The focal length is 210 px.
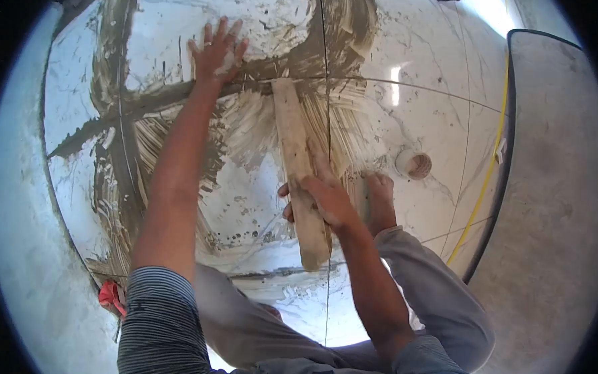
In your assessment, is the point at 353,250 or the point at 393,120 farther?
the point at 393,120

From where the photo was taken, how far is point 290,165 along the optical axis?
1.073 feet

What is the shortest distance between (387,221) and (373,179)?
0.392ft

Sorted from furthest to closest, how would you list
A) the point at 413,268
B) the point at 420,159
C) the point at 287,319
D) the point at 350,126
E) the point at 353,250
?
the point at 287,319 > the point at 420,159 > the point at 350,126 > the point at 413,268 > the point at 353,250

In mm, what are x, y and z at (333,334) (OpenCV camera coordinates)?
(152, 661, 741)

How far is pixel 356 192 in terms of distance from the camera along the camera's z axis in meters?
0.504

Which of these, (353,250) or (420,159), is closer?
(353,250)

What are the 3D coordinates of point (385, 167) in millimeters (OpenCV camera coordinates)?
(223, -50, 494)

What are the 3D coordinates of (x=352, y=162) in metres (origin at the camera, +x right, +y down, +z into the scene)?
(0.125, -0.059, 0.475)

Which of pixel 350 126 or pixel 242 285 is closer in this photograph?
pixel 350 126

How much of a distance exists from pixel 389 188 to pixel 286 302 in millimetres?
489

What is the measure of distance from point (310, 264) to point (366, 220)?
0.930 feet

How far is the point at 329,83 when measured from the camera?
1.329ft

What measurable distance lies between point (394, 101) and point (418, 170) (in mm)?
203

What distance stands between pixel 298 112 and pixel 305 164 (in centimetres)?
10.2

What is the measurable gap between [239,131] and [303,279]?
461 millimetres

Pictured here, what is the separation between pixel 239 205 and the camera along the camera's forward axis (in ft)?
1.555

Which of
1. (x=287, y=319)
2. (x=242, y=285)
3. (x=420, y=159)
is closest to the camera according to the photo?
(x=420, y=159)

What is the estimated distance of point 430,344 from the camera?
17.5 cm

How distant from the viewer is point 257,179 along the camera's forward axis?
1.504 feet

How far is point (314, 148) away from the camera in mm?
331

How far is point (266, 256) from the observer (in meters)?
0.533

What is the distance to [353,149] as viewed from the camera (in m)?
0.464
